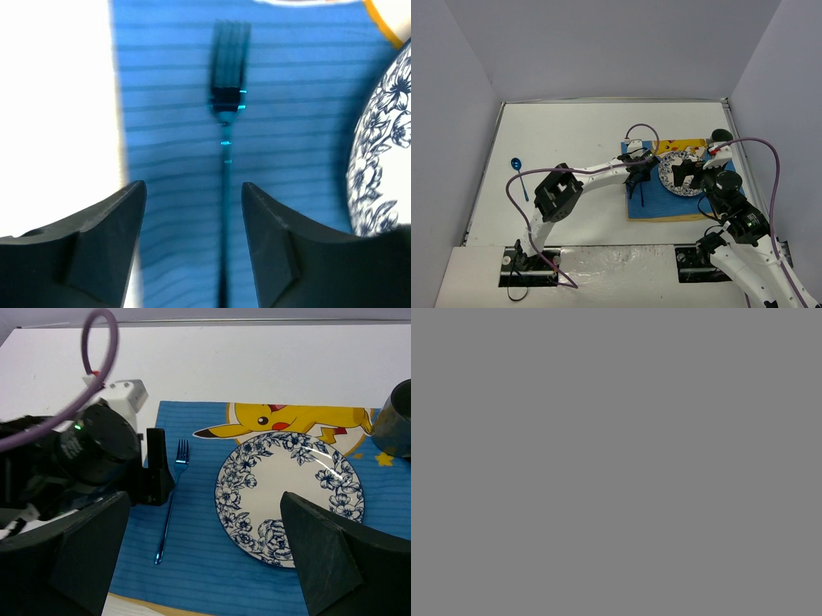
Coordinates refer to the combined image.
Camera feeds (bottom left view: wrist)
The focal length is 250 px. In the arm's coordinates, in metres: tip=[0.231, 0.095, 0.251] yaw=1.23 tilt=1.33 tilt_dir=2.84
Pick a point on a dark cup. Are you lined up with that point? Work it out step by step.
Dark cup: pixel (395, 420)
Where the gripper would land if lowered vertically: (233, 552)
Offset right in the image ≈ 0.238 m
Offset up in the image ≈ 0.159 m
Image right, in the arm's axes = (cos(yaw), sin(yaw)) = (cos(1.23), sin(1.23)) = (0.334, 0.942)
Image up, in the arm's axes = (-sin(yaw), cos(yaw)) = (-0.942, 0.334)
Move = offset right · image right + offset up · image up = 0.238 · (0.334, 0.942) + 0.159 · (-0.942, 0.334) = (-0.070, 0.277) m
Goal = tip + move = (0.231, 0.095) + (-0.070, 0.277) = (0.161, 0.372) m
Distance to move = √((-0.070)² + 0.277²) = 0.286 m
Lined up (within 0.02 m)? 0.286 ≥ 0.02, so no
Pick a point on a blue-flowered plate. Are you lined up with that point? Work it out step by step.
Blue-flowered plate: pixel (276, 481)
Where the gripper would land if lowered vertically: (233, 552)
Offset right in the image ≈ 0.074 m
Offset up in the image ≈ 0.105 m
Image right, in the arm's axes = (cos(yaw), sin(yaw)) = (cos(1.23), sin(1.23)) = (0.334, 0.942)
Image up, in the arm's axes = (-sin(yaw), cos(yaw)) = (-0.942, 0.334)
Move = offset right · image right + offset up · image up = 0.074 · (0.334, 0.942) + 0.105 · (-0.942, 0.334) = (-0.074, 0.105) m
Goal = tip + move = (0.231, 0.095) + (-0.074, 0.105) = (0.157, 0.200) m
Distance to move = √((-0.074)² + 0.105²) = 0.128 m
Lined up (within 0.02 m)? 0.128 ≥ 0.02, so no
